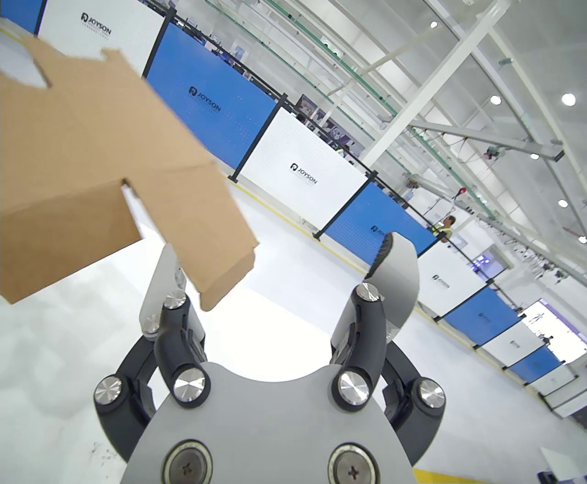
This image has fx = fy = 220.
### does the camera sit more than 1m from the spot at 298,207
Yes.

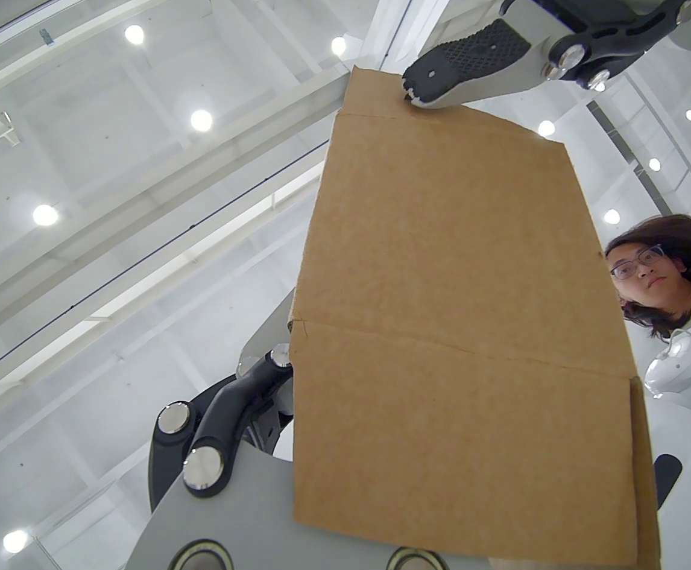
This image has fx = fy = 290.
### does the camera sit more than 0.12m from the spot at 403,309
No.

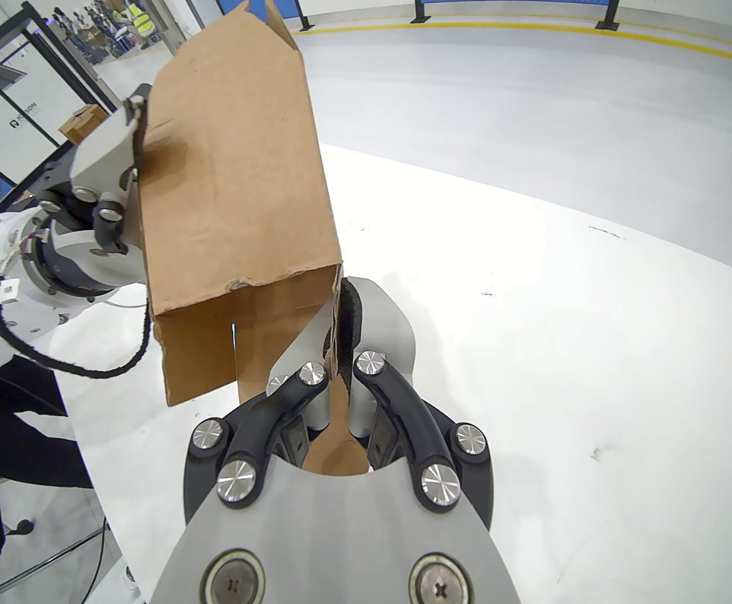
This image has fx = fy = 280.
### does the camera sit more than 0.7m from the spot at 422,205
No.

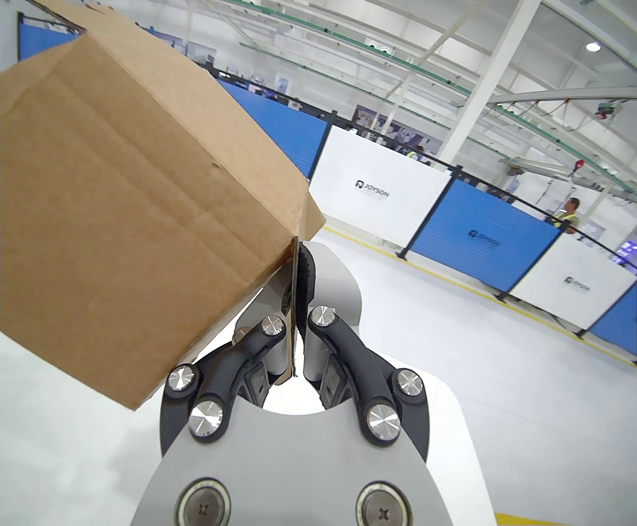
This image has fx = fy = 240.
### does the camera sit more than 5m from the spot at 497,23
No.

